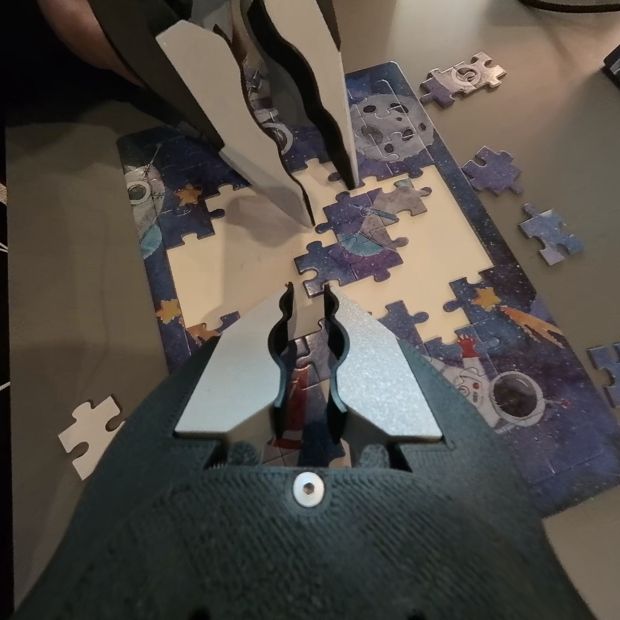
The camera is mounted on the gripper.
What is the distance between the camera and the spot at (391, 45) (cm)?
~20.8 cm
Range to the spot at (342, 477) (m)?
~0.052 m
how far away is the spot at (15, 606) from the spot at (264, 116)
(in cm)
~30.3 cm
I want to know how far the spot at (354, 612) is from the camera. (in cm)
~3.7 cm
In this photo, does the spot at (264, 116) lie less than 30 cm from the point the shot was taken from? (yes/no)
yes
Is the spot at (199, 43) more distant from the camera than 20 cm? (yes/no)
no
